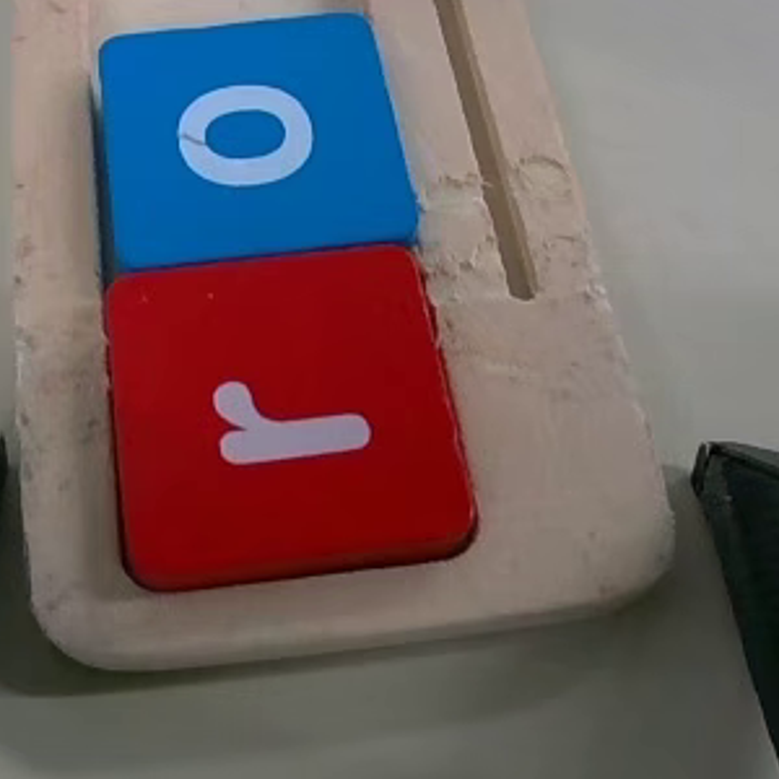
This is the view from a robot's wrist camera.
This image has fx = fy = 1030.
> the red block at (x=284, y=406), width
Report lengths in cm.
3 cm.
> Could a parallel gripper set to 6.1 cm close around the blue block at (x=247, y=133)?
Yes.
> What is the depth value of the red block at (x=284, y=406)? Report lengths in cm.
9 cm.
